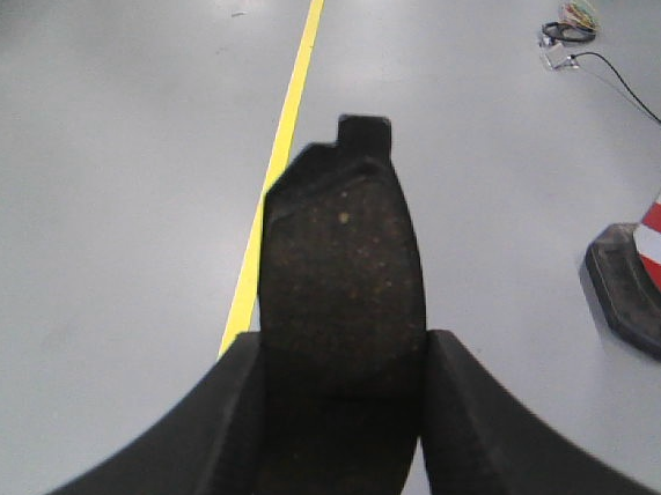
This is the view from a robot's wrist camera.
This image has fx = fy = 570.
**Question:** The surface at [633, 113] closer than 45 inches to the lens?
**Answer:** No.

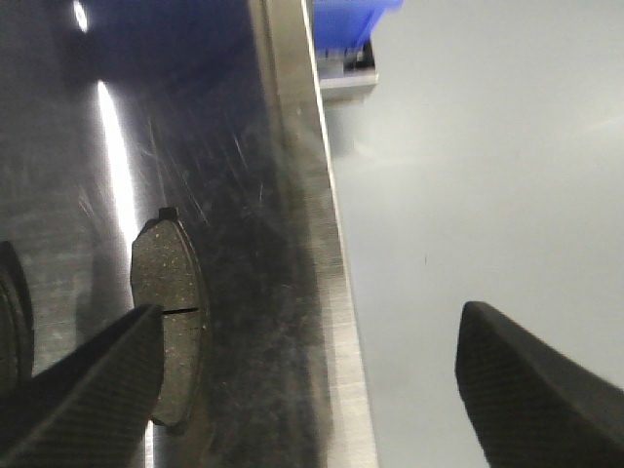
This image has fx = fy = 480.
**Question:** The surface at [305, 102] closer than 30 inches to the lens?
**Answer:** Yes.

